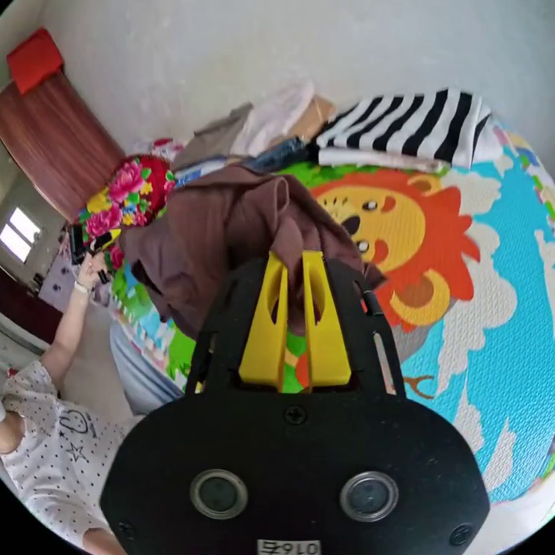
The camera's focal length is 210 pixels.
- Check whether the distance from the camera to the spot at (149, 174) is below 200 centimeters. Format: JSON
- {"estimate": true}
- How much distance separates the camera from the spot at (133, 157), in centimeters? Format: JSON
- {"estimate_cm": 109.0}
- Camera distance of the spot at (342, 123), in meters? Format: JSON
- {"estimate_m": 0.508}
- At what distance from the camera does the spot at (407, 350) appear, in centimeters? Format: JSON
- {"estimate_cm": 24.6}
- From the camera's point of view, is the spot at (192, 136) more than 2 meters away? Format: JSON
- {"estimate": false}
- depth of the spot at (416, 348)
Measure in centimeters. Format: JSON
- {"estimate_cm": 24.0}
